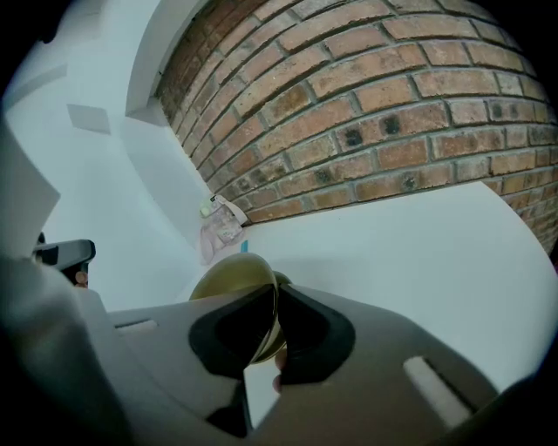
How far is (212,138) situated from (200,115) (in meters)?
0.09

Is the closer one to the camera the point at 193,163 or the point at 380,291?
the point at 380,291

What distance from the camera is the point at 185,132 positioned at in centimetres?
36.6

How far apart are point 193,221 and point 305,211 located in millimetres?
408

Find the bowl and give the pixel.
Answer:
(231, 278)

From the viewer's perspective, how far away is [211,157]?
389mm

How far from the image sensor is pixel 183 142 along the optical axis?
1.302 ft

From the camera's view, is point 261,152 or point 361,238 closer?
point 361,238

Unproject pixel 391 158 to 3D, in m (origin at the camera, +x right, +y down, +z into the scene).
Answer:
(0.225, -0.122, 0.198)

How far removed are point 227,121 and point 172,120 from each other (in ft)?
1.02

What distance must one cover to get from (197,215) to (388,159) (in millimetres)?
601

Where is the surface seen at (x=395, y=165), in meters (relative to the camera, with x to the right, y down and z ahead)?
(0.236, -0.111, 0.202)

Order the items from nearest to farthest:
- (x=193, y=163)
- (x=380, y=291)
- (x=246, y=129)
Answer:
(x=380, y=291), (x=246, y=129), (x=193, y=163)

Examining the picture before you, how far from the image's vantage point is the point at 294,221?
0.38m

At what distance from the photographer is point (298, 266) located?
0.24 m

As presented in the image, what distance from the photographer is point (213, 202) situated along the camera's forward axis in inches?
15.06

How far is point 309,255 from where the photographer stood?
9.60 inches

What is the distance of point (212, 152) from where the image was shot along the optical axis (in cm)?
37.4
